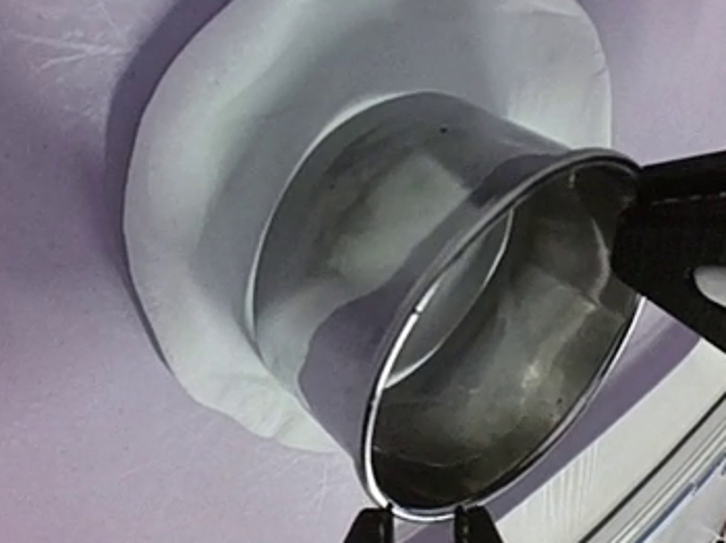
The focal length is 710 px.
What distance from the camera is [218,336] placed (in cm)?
11.9

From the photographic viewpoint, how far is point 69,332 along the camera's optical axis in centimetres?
10.8

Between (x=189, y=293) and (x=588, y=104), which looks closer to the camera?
(x=189, y=293)

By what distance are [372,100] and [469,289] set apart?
0.158ft

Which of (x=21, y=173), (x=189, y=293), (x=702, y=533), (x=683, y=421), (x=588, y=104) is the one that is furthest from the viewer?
(x=702, y=533)

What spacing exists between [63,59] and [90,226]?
0.026 meters

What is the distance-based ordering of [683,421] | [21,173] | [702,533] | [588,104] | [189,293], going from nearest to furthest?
[21,173] < [189,293] < [588,104] < [683,421] < [702,533]

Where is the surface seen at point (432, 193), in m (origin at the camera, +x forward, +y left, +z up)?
(0.097, -0.010, 0.011)

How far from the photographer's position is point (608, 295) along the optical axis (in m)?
0.132

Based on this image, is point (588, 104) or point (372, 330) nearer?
point (372, 330)

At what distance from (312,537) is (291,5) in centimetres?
14.3

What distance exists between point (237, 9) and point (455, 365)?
84 millimetres

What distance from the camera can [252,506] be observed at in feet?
0.529

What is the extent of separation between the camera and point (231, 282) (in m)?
0.113

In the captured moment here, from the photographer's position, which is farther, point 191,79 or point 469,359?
point 469,359

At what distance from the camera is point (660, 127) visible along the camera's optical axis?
186 mm

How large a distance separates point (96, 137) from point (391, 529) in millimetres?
67

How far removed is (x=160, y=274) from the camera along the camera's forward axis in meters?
0.106

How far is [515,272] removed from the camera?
142 mm

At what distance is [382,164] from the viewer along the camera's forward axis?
0.105 metres

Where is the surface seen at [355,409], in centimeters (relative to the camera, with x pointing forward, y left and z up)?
(9.5, 0.1, -1.9)

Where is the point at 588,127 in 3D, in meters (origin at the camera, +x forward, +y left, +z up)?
(0.148, -0.050, 0.031)

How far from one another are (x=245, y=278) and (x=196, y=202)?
1.7cm
